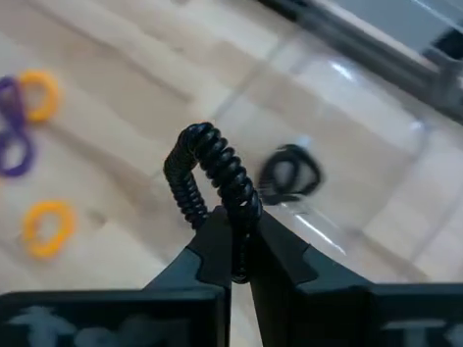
Measured from the camera, is the orange keychain at 43,249 closer or farther than the black coiled spring keychain at 200,147?
farther

Imagine someone sliding the orange keychain at 43,249 over to the black coiled spring keychain at 200,147. Right or left, in the image?
right

Is the orange keychain at 43,249 narrow enough to fit between the fingers when they open to 5 inches?
yes

With the orange keychain at 43,249 as the fixed target, is the black coiled spring keychain at 200,147 moved down or up in the image?
down

